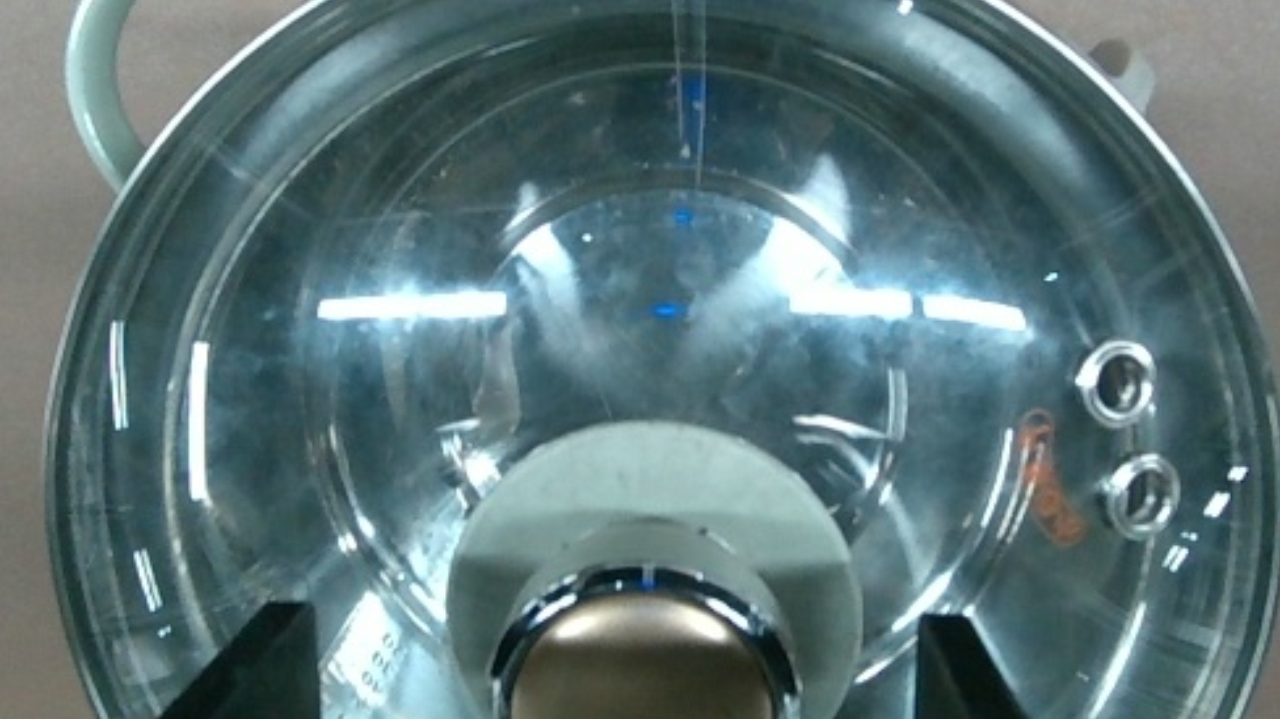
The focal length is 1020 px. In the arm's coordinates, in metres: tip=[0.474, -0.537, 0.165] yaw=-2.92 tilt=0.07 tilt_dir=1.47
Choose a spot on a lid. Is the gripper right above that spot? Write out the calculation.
Lid: pixel (693, 245)
Going straight down, the gripper lands at: (618, 666)
Error right in the image ≈ 0.013 m
Error up in the image ≈ 0.065 m
Image right, in the arm's axes = (cos(yaw), sin(yaw)) = (cos(-2.92), sin(-2.92)) = (-0.976, -0.220)
Image up, in the arm's axes = (-sin(yaw), cos(yaw)) = (0.220, -0.976)
Move = error right × image right + error up × image up = 0.013 × (-0.976, -0.220) + 0.065 × (0.220, -0.976) = (0.002, -0.066) m
Goal = tip + move = (0.474, -0.537) + (0.002, -0.066) = (0.476, -0.603) m
Length of the move = √(0.002² + (-0.066)²) = 0.066 m
Lined up (within 0.02 m)? 0.066 ≥ 0.02, so no
